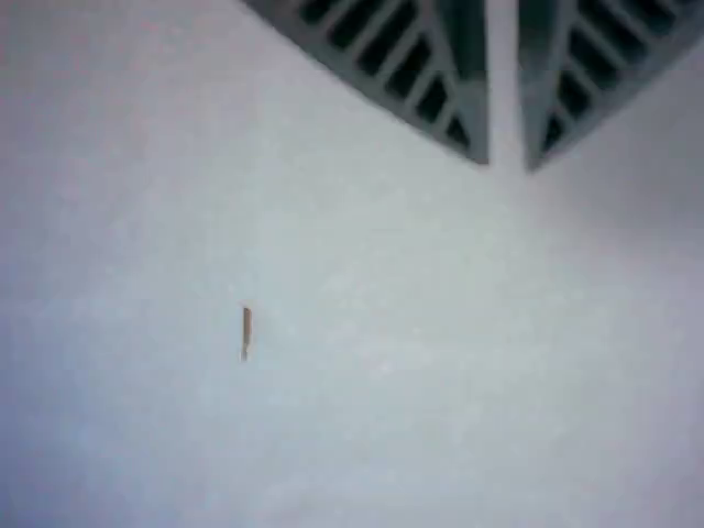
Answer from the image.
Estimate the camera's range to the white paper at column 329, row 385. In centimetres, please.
15.2 centimetres
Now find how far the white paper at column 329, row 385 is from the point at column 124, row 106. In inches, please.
4.2 inches
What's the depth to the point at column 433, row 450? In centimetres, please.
15.2 centimetres
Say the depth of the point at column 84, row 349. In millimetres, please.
147 millimetres
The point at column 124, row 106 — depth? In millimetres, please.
158 millimetres
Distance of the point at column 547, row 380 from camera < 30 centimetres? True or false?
True
